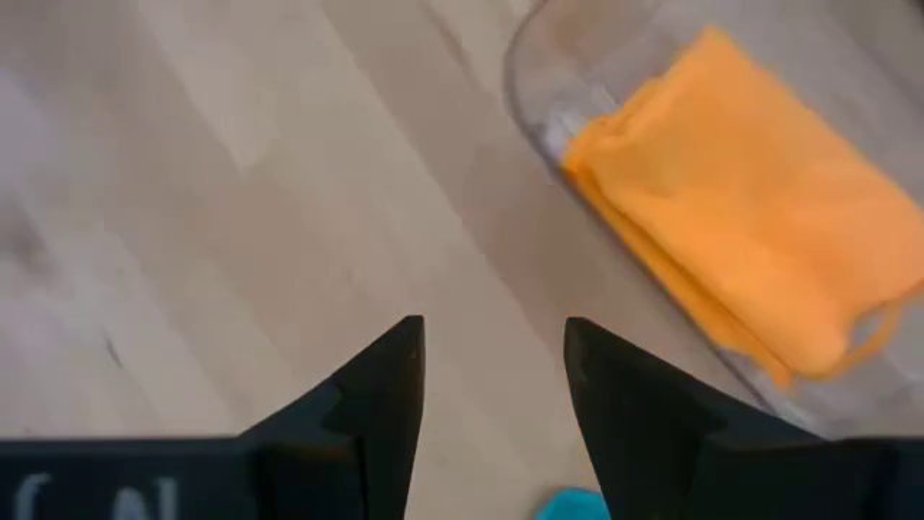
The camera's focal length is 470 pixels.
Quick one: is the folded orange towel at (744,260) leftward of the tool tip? no
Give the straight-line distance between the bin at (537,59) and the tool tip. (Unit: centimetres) 19.0 cm
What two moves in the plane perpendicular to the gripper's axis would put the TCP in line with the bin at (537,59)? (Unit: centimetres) right: 2.9 cm, then up: 6.8 cm
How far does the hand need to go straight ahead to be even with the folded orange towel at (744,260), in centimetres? 10.5 cm
